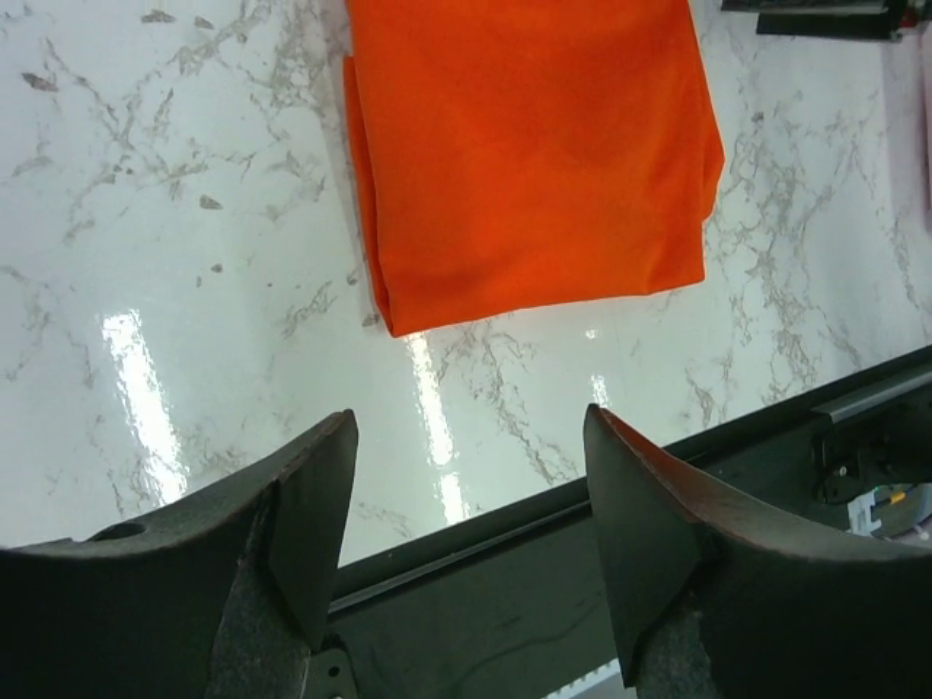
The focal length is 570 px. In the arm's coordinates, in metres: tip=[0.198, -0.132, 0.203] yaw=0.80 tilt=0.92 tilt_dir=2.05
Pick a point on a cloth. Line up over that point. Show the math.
Cloth: pixel (535, 144)
Going straight down, the gripper lands at: (344, 377)
Error right in the picture ≈ 0.112 m
Error up in the picture ≈ 0.138 m
Picture right, in the arm's axes = (cos(yaw), sin(yaw)) = (cos(0.80), sin(0.80)) = (0.697, 0.717)
Picture up, in the arm's axes = (-sin(yaw), cos(yaw)) = (-0.717, 0.697)
Move = error right · picture right + error up · picture up = 0.112 · (0.697, 0.717) + 0.138 · (-0.717, 0.697) = (-0.021, 0.176) m
New position = tip + move = (0.198, -0.132) + (-0.021, 0.176) = (0.177, 0.044) m
Distance to move = √((-0.021)² + 0.176²) = 0.177 m
Already lined up (within 0.02 m)? 0.177 ≥ 0.02, so no
